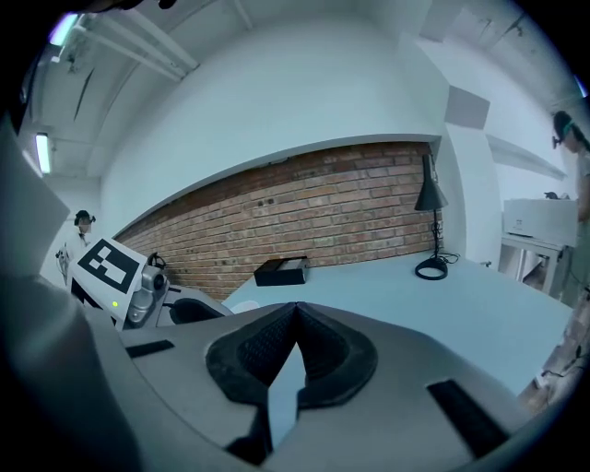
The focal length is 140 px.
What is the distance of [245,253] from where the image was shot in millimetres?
911

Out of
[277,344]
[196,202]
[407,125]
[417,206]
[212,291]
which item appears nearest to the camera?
[277,344]

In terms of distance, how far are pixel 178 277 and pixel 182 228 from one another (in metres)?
0.544

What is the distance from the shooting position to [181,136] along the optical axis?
0.759 m

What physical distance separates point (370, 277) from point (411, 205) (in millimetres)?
508

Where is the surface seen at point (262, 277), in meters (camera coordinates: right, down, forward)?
(-0.174, 0.214, 0.670)

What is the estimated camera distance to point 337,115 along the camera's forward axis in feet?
1.837

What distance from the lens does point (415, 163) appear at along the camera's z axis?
62.4cm

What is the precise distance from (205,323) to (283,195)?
0.802 metres

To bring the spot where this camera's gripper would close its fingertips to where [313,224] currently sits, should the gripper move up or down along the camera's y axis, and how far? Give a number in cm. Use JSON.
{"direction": "up", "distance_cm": 11.1}

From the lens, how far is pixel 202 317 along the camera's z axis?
0.482 ft

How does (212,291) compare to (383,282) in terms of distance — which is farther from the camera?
(212,291)

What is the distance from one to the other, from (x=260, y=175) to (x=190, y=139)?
2.090ft

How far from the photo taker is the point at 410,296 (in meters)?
0.368

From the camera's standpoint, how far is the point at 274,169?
0.797 m

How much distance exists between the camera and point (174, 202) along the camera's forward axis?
1.003 meters

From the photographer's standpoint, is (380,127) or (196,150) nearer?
(380,127)

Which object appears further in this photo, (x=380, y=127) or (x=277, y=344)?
(x=380, y=127)

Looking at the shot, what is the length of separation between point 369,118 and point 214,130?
3.020ft

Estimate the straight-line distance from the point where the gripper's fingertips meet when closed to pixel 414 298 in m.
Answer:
0.492

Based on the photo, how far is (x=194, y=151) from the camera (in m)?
0.747

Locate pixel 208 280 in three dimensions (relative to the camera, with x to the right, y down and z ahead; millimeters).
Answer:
(-740, 389, 1022)

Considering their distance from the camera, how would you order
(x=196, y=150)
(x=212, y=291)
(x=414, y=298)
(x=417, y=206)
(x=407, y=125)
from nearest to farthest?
(x=414, y=298)
(x=417, y=206)
(x=407, y=125)
(x=196, y=150)
(x=212, y=291)

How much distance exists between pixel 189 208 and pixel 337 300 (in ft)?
4.058

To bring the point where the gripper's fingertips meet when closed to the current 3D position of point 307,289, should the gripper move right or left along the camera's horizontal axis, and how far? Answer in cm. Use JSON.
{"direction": "right", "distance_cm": 5.3}

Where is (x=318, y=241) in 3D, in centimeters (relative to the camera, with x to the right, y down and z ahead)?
(12.6, 3.9, 80.3)

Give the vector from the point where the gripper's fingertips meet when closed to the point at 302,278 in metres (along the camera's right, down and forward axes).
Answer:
(0.034, 0.154, 0.523)
